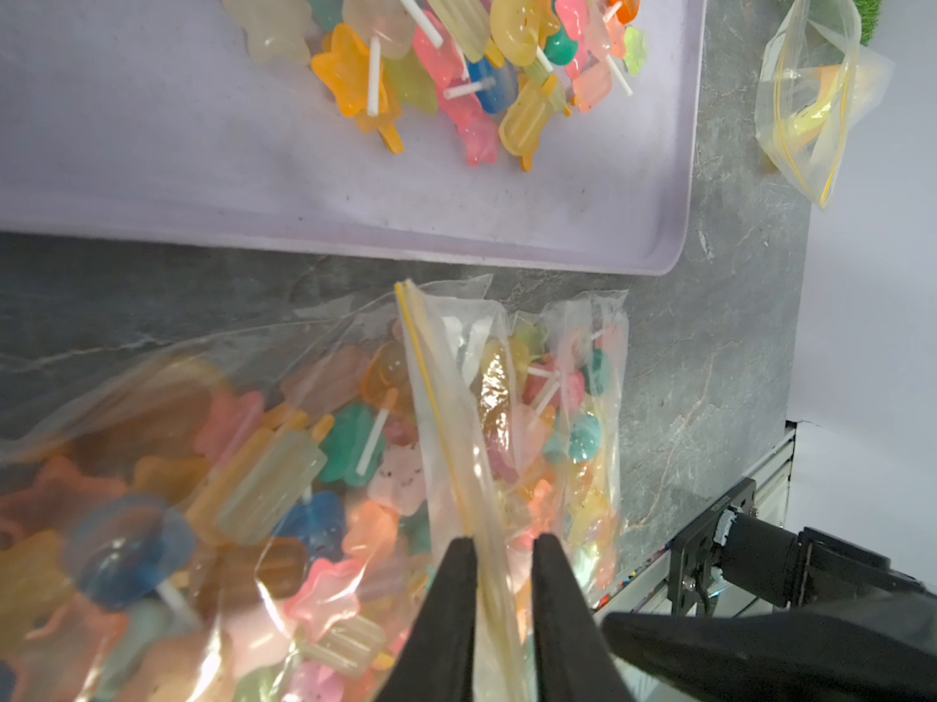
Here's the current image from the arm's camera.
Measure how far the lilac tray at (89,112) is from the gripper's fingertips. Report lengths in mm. Looks like 128 mm.
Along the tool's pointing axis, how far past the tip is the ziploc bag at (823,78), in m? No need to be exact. Roughly 0.32 m ahead of the tips.
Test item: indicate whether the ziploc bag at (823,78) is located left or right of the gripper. Confirmed: right.
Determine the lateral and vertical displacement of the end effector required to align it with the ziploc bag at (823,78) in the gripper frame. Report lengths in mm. You'd move 267 mm right and 101 mm up.
